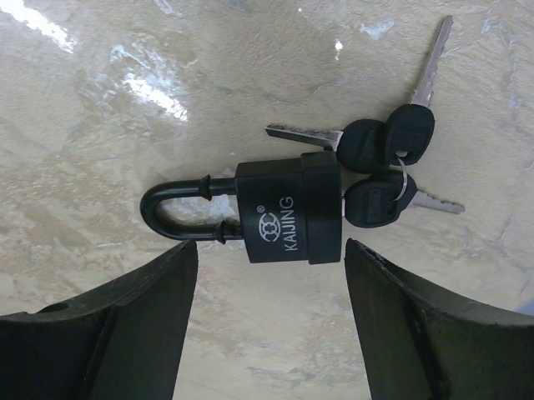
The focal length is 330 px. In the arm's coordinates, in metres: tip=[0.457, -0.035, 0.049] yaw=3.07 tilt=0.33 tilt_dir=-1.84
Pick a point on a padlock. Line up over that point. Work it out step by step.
Padlock: at (288, 197)
Where the gripper would land: (269, 233)
Offset right in the image: about 0.009 m
Offset up in the image: about 0.020 m
Image right, in the arm's axes = (cos(yaw), sin(yaw)) = (cos(3.07), sin(3.07)) = (-0.997, 0.072)
Image up, in the arm's axes = (-sin(yaw), cos(yaw)) = (-0.072, -0.997)
Move = offset right * image right + offset up * image up = 0.009 * (-0.997, 0.072) + 0.020 * (-0.072, -0.997) = (-0.010, -0.019) m
New position = tip + move = (0.457, -0.035) + (-0.010, -0.019) = (0.447, -0.054) m
Distance to move = sqrt((-0.010)^2 + (-0.019)^2) = 0.021 m
Already lined up (within 0.02 m)? 0.021 >= 0.02, so no
